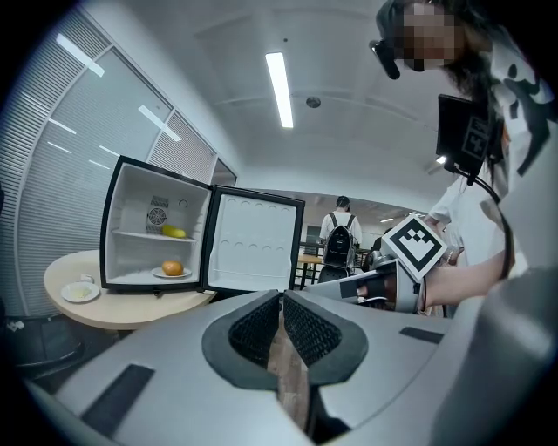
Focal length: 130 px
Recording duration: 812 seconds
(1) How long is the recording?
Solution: 812 seconds
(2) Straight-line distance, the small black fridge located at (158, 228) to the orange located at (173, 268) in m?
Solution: About 0.24 meters.
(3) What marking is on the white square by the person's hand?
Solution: It has a black-and-white, blocky fiducial marker pattern.
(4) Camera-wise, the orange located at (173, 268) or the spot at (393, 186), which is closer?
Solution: The orange located at (173, 268).
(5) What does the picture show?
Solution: A fisheye view past dark gripper fingers shows an open mini fridge with food inside on a round table, a person at the right holding a device with a square marker, and someone with a backpack in the background.
